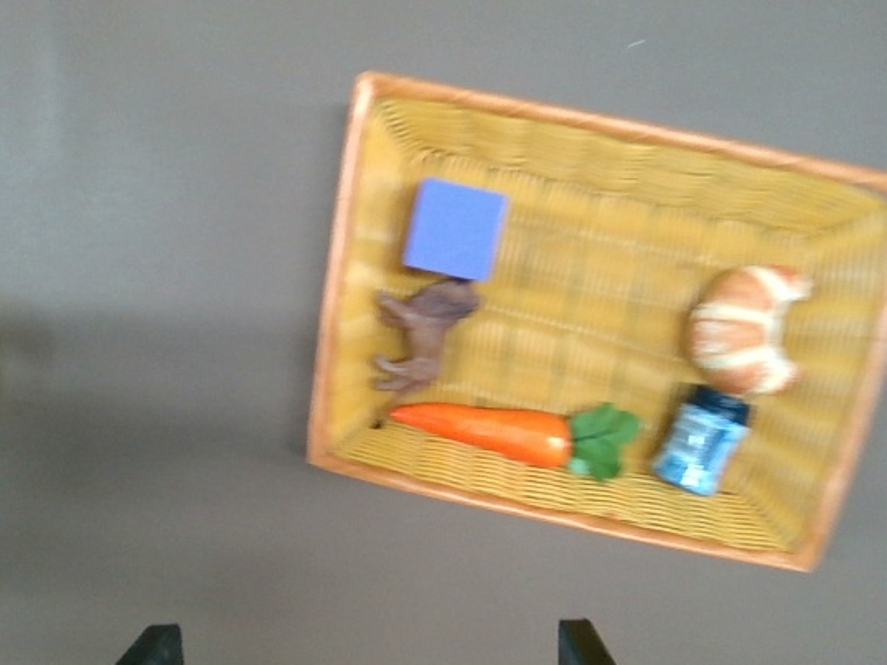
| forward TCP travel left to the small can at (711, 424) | 31 cm |
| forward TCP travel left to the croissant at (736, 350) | 31 cm |
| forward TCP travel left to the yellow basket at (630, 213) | 35 cm |
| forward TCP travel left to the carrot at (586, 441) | 33 cm |
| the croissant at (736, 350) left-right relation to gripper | right |
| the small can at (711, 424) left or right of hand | right |
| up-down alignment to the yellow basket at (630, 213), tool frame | 16 cm up |
